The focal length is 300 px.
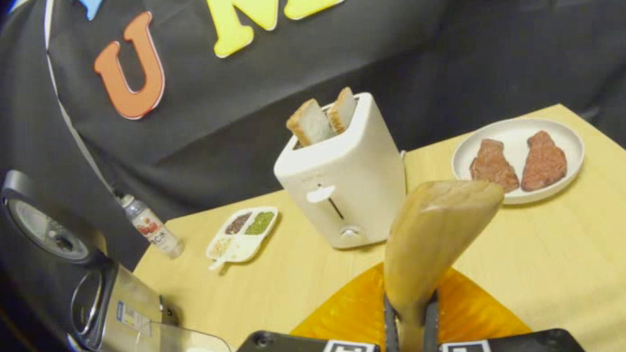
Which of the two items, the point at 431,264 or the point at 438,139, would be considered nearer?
the point at 431,264

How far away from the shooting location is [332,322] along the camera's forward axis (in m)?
0.094

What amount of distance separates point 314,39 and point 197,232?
1.988ft

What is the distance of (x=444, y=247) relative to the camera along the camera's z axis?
0.260ft

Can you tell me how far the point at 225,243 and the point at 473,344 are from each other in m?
0.573

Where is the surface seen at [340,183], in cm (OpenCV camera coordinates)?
(3.1, 1.0, 33.0)

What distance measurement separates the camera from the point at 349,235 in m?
0.373

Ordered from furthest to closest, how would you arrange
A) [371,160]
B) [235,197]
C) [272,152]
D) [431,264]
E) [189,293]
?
[235,197] → [272,152] → [189,293] → [371,160] → [431,264]

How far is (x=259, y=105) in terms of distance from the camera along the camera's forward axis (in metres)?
0.695

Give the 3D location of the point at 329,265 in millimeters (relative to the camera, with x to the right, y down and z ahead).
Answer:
(17, 144, 398)

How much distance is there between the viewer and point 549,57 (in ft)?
1.464

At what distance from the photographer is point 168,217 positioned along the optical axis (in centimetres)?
96.6

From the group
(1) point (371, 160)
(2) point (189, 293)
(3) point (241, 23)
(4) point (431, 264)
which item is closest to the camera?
(4) point (431, 264)

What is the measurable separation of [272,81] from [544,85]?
65.8 centimetres

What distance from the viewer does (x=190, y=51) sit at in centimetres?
66.2

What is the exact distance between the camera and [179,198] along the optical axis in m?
0.903

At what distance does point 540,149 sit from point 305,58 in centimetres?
52.9

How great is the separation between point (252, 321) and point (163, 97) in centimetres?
68.5

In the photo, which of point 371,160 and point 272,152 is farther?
point 272,152

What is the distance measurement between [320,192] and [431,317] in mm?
257

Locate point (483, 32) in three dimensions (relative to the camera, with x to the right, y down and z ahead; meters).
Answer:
(0.345, -0.355, 0.474)

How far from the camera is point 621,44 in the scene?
12.85 inches

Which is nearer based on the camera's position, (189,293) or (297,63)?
(189,293)
